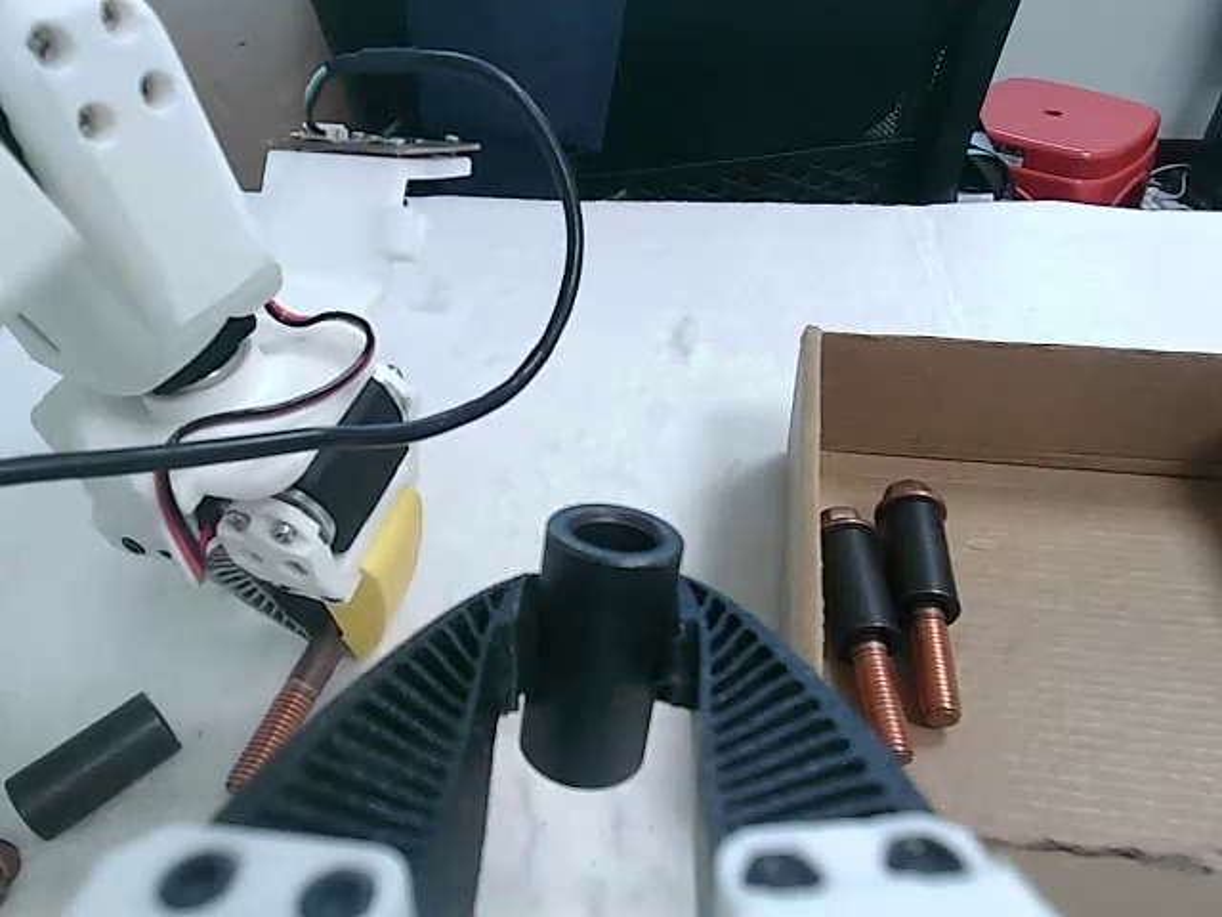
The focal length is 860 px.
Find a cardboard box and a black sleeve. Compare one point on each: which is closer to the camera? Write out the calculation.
Cardboard box: at (993, 392), depth ~ 28.9 cm
Black sleeve: at (608, 669), depth ~ 12.7 cm
Comparison: 12.7 < 28.9
Closer to the camera: black sleeve
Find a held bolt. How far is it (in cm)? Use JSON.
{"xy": [289, 705], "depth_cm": 22.6}
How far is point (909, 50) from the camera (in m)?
0.670
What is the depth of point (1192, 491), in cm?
30.0
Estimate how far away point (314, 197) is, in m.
0.204
